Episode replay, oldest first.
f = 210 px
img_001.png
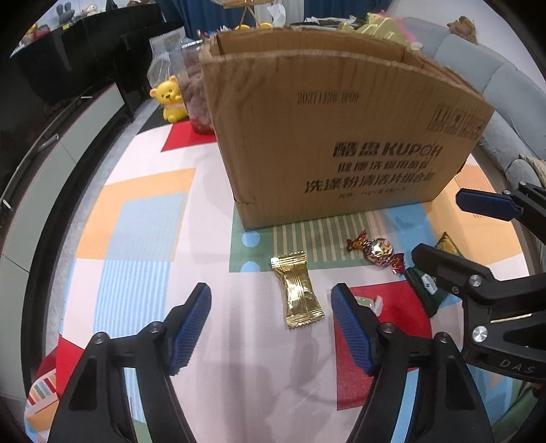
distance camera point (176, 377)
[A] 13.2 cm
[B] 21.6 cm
[A]
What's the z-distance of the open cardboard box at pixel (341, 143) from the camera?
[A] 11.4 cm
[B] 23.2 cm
[A]
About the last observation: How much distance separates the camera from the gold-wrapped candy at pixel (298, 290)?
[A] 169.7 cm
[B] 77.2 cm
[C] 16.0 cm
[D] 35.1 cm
[C]
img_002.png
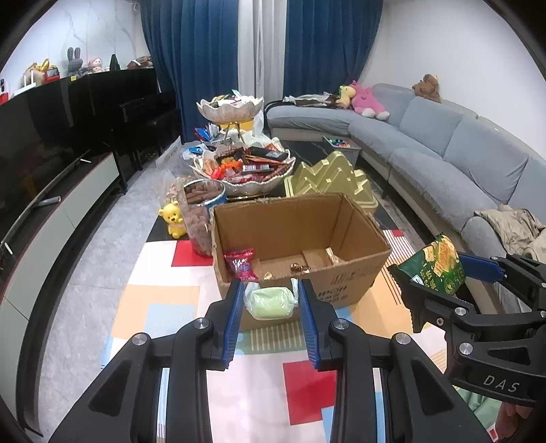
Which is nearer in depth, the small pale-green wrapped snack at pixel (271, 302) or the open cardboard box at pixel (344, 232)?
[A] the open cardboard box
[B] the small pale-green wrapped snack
[B]
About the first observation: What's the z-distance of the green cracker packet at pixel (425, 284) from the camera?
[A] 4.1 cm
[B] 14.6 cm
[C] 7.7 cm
[B]
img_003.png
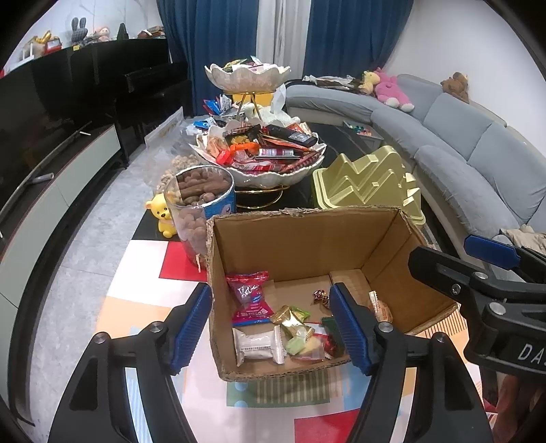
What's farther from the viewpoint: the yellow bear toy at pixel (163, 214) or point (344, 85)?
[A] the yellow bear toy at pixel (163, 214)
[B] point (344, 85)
[B]
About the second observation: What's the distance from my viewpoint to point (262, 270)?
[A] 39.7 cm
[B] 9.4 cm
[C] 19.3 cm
[A]
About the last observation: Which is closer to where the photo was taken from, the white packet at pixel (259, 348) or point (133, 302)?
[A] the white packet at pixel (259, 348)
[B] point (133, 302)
[A]
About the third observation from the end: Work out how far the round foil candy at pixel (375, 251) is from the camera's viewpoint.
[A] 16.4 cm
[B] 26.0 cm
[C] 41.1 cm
[A]
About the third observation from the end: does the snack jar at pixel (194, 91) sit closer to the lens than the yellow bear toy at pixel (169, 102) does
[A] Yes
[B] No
[A]
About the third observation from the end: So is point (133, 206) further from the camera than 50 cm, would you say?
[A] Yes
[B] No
[B]
